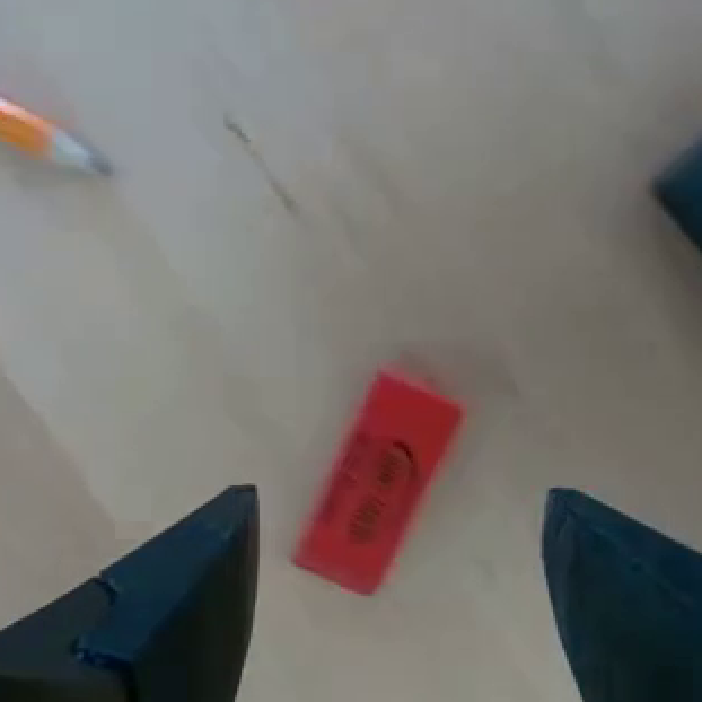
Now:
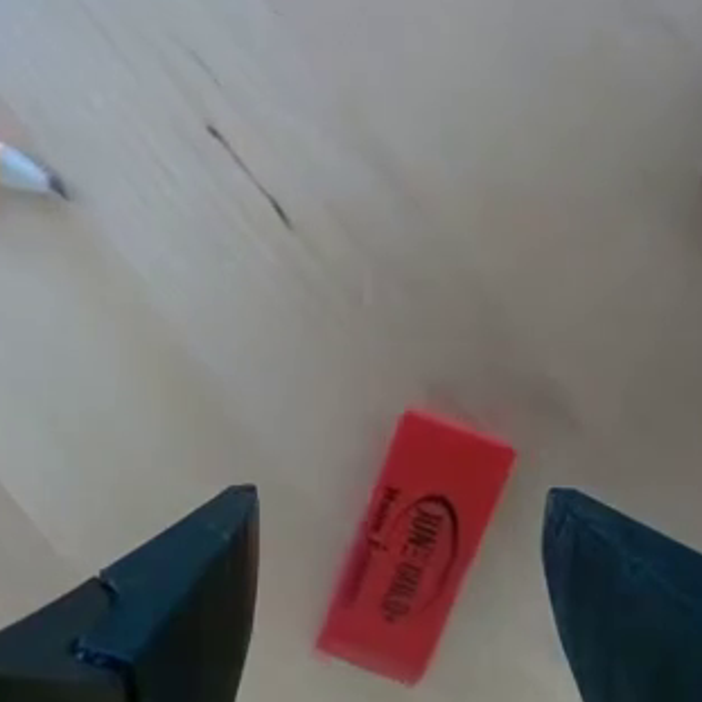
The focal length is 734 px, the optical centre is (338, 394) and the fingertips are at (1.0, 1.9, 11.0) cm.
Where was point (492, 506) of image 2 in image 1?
[443, 452]
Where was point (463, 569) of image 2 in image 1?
[418, 502]
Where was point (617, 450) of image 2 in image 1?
[546, 412]
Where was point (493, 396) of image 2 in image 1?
[449, 363]
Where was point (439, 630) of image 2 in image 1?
[396, 550]
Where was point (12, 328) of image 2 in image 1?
[53, 283]
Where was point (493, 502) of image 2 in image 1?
[444, 449]
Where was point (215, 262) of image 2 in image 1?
[229, 238]
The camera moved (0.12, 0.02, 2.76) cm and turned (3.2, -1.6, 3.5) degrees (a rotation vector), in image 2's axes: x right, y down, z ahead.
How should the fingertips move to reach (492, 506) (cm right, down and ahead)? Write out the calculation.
In image 1: (443, 452)
Lens distortion: small
Corrected for the turn = (443, 452) rotated by (-3.2, 1.6, -3.5) degrees = (469, 487)
Shift in x = 469 − 492 = -23 px
Pixels from centre = 469 − 338 = 131 px
Depth = (focal length × move right − pixels from centre × move ahead) ÷ shift = (734 × 0.12 − 131 × 2.76) ÷ (-23) = (88.08 − 361.56) ÷ (-23) = -273.48 ÷ (-23) = 11.9 cm
Right of the camera = (x − centre x) × depth ÷ focal length = (492 − 338) × 11.9 ÷ 734 = 2.5 cm
Down from the camera = (y − centre y) × depth ÷ focal length = (506 − 394) × 11.9 ÷ 734 = 1.8 cm
From the fingertips = (right, down, depth) − fingertips = (2.5, 1.8, 11.9) − (1.0, 1.9, 11.0) = (1.5, -0.1, 0.9) cm
Between the fingers? maybe
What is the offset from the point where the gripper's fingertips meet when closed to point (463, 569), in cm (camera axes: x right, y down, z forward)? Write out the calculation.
In image 1: (418, 502)
Lens distortion: small
Corrected for the turn = (418, 502) rotated by (-3.2, 1.6, -3.5) degrees = (447, 539)
Shift in y = 539 − 569 = -30 px
Pixels from centre = 539 − 394 = 145 px
Depth = (focal length × move down − pixels from centre × move ahead) ÷ shift = (734 × 0.02 − 145 × 2.76) ÷ (-30) = (14.68 − 400.2) ÷ (-30) = -385.52 ÷ (-30) = 12.9 cm
Right of the camera = (x − centre x) × depth ÷ focal length = (463 − 338) × 12.9 ÷ 734 = 2.2 cm
Down from the camera = (y − centre y) × depth ÷ focal length = (569 − 394) × 12.9 ÷ 734 = 3.1 cm
From the fingertips = (right, down, depth) − fingertips = (2.2, 3.1, 12.9) − (1.0, 1.9, 11.0) = (1.2, 1.2, 1.9) cm
Between the fingers? maybe
